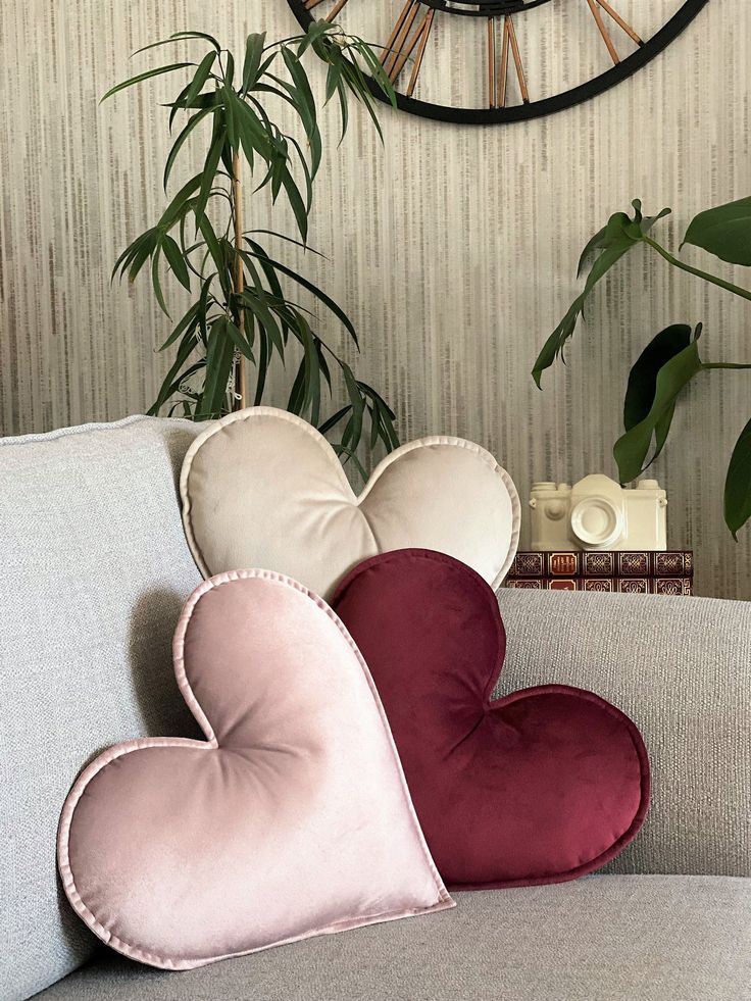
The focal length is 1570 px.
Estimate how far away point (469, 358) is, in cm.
277.9
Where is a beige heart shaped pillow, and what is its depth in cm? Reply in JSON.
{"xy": [320, 511], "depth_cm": 178.7}
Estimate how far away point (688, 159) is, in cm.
264.3
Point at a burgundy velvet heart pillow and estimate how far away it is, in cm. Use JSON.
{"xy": [486, 748], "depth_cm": 168.3}
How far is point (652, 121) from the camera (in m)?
2.659
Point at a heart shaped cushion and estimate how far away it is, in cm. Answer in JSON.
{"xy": [248, 794], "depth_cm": 152.1}
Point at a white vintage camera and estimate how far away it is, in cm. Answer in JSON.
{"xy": [598, 515], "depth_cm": 234.0}
